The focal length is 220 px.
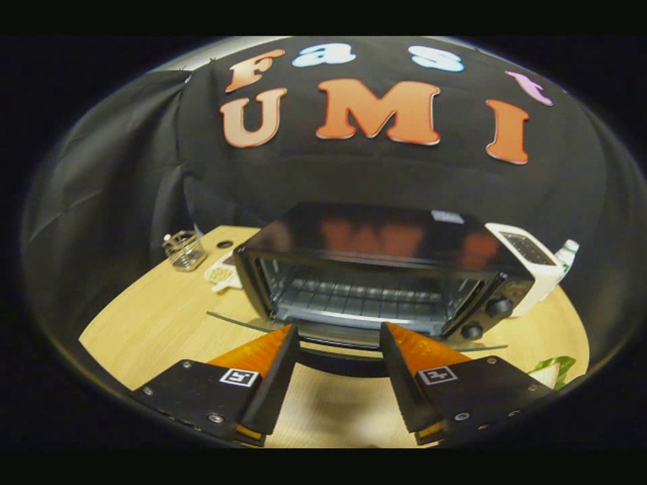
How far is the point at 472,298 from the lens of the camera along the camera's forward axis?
0.707 feet

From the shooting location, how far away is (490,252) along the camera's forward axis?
0.746ft

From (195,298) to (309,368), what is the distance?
13.83 inches

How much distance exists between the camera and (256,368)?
0.09m

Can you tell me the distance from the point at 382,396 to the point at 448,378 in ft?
0.78

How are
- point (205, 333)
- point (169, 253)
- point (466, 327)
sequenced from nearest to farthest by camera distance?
point (466, 327), point (205, 333), point (169, 253)

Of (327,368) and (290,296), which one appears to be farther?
(290,296)

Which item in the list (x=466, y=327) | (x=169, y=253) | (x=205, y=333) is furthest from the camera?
(x=169, y=253)

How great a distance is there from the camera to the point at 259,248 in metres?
0.26

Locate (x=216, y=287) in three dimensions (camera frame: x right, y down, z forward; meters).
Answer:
(-0.268, 0.124, 0.496)

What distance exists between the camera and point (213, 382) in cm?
6.2

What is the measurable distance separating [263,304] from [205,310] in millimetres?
197

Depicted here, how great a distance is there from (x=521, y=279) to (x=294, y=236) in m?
0.29

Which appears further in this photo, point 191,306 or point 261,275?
point 191,306

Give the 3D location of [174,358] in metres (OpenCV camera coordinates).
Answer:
(-0.274, 0.230, 0.274)

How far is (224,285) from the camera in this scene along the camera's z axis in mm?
501

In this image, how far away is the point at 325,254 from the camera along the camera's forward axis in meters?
0.24

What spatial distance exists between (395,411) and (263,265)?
0.955ft

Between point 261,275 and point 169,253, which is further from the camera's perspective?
point 169,253

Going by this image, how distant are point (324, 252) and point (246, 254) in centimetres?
9.8

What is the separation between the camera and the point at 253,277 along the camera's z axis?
0.939 ft

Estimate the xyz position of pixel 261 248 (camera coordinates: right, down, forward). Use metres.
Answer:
(-0.074, 0.007, 0.258)

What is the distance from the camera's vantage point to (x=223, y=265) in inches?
24.14
